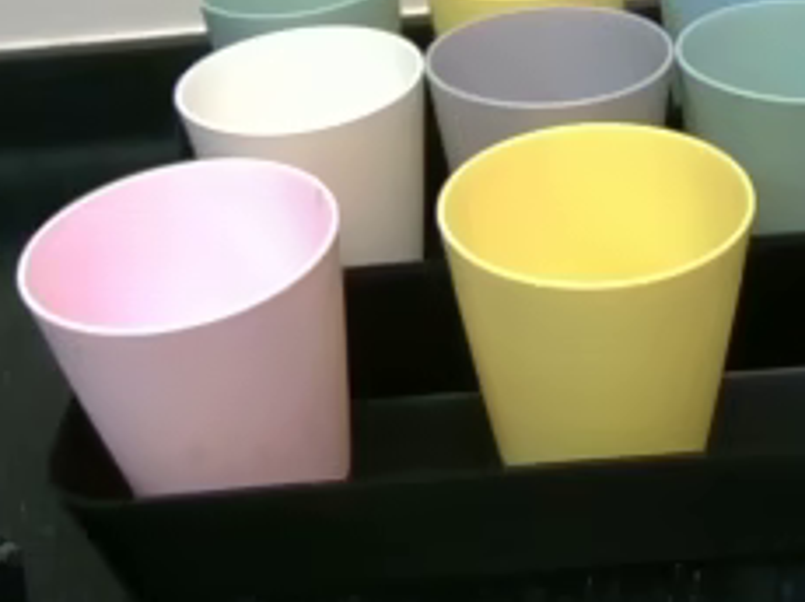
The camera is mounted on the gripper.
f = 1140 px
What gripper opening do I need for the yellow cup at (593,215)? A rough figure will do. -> 3 in.
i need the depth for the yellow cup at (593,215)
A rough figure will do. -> 12 in.
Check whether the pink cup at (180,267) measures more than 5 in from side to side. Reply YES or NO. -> NO.
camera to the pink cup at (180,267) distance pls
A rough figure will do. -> 13 in.
